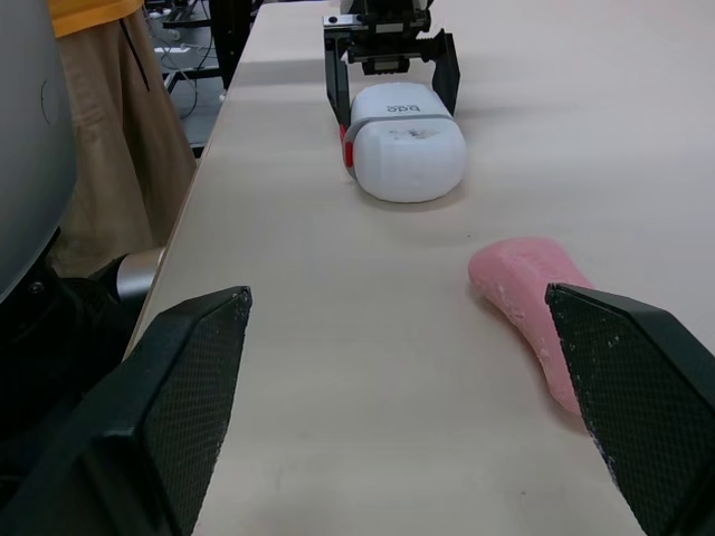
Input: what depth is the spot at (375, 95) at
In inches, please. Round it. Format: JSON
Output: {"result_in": 11}
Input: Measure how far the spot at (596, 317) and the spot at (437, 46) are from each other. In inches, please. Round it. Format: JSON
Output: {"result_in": 11}
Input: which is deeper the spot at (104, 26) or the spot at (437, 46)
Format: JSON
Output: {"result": "spot at (104, 26)"}
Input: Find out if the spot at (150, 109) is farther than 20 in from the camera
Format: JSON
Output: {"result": true}
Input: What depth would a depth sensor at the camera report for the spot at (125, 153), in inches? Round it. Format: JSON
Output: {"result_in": 27}
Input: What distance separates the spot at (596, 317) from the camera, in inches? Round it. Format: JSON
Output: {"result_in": 3}
